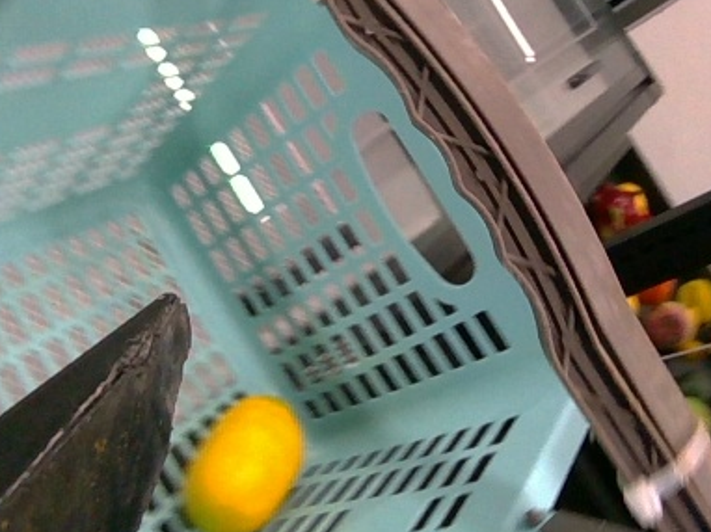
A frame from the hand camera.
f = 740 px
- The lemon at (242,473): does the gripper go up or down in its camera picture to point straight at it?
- Down
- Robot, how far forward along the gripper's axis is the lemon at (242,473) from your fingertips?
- 0.173m
